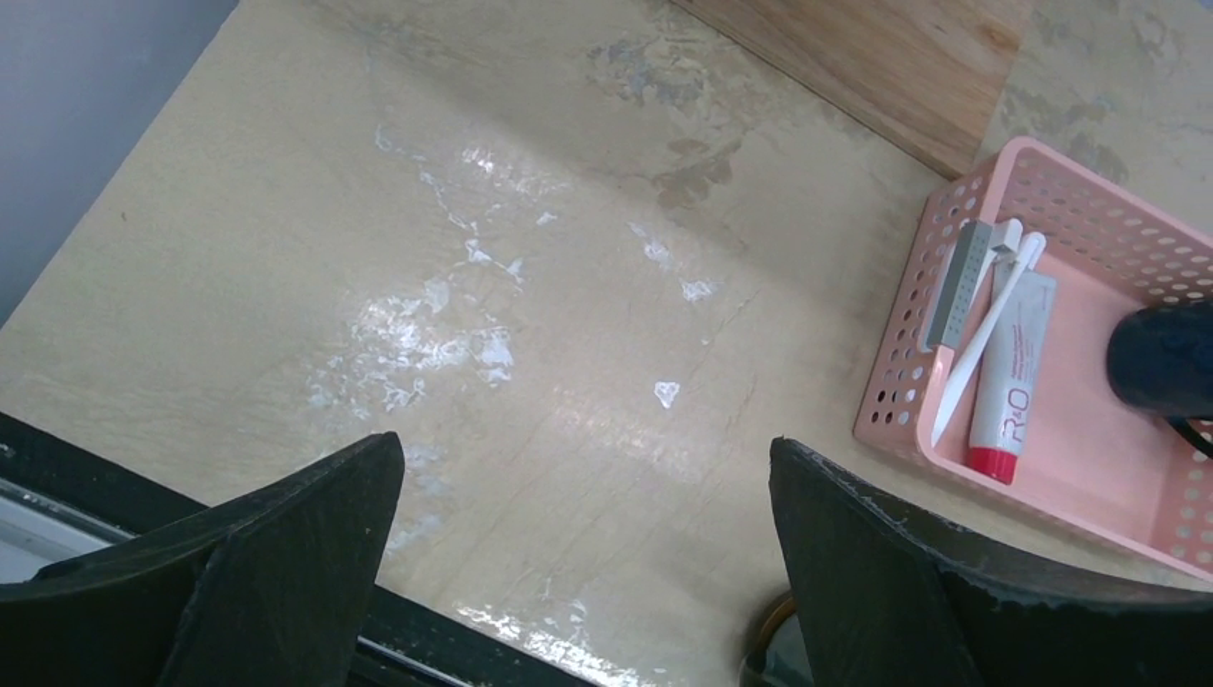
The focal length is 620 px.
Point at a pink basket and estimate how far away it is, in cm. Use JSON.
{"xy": [1113, 480], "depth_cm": 46.6}
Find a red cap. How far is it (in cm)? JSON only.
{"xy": [1000, 461], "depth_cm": 41.1}
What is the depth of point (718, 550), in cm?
39.9
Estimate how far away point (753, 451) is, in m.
0.408
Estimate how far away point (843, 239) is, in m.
0.434
